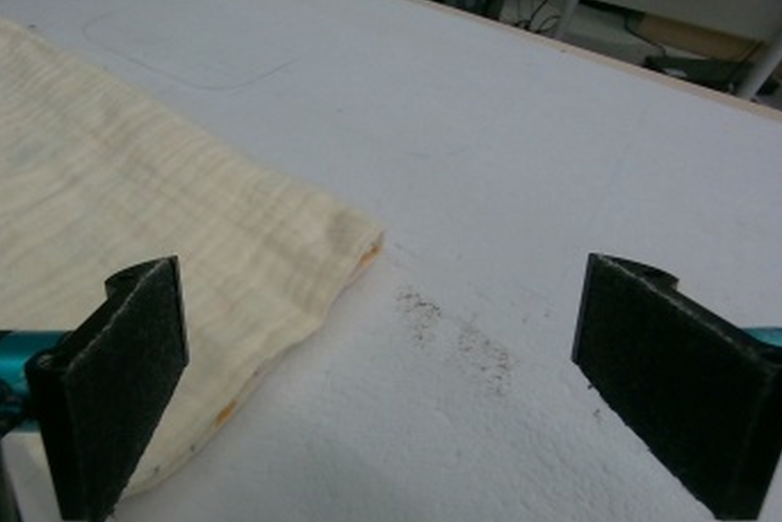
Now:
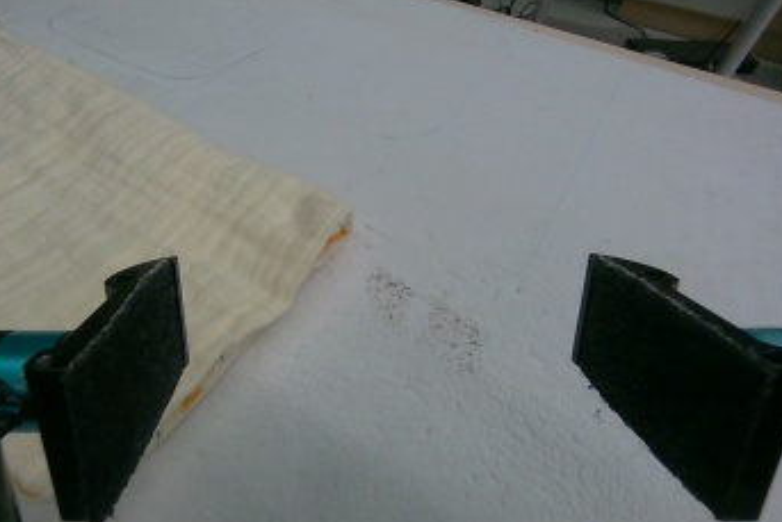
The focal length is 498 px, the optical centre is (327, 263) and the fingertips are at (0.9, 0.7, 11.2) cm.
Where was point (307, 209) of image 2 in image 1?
[339, 226]
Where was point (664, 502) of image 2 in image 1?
out of view
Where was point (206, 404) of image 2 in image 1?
[239, 419]
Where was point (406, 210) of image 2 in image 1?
[436, 230]
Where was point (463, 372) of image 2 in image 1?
[492, 396]
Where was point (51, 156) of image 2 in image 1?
[87, 163]
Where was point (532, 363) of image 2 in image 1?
[561, 389]
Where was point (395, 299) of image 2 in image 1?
[425, 320]
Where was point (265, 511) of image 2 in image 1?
out of view
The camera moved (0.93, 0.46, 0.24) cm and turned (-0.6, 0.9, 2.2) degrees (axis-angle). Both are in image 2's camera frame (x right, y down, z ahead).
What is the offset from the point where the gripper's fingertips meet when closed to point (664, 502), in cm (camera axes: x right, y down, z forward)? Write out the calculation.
Match in image 1: out of view, so can't triangulate
Depth by eye ≈ 14.0 cm
Right of the camera = (x - centre x) × depth / focal length = (664 - 327) × 14.0 / 498 = 9.5 cm
Down from the camera = (y - centre y) × depth / focal length = (502 - 263) × 14.0 / 498 = 6.7 cm
Offset = (right, down, depth) - fingertips = (9.5, 6.7, 14.0) - (0.9, 0.7, 11.2) = (8.6, 6.0, 2.8) cm
Between the fingers? no
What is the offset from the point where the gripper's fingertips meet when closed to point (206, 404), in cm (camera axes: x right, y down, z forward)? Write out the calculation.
Match in image 1: (239, 419)
Lens distortion: small
Without the rotation = (239, 419) rotated by (0.6, -0.9, -2.2) degrees = (237, 417)
Shift in x = 237 - 206 = 31 px
Pixels from centre = 237 - 327 = -90 px
Depth = (focal length × move right - pixels from centre × move ahead) / shift = (498 × 0.93 - (-90) × 0.24) / 31 = (463.14 - (-21.6)) / 31 = 484.74 / 31 = 15.6 cm
Right of the camera = (x - centre x) × depth / focal length = (206 - 327) × 15.6 / 498 = -3.8 cm
Down from the camera = (y - centre y) × depth / focal length = (404 - 263) × 15.6 / 498 = 4.4 cm
Offset = (right, down, depth) - fingertips = (-3.8, 4.4, 15.6) - (0.9, 0.7, 11.2) = (-4.7, 3.7, 4.4) cm
Between the fingers? no
